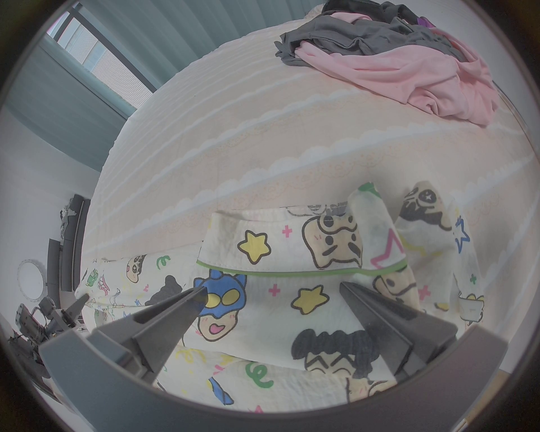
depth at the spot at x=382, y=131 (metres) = 0.10
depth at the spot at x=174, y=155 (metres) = 0.19
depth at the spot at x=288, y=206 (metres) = 0.11
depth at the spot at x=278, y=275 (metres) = 0.09
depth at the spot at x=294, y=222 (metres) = 0.10
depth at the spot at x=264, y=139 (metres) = 0.14
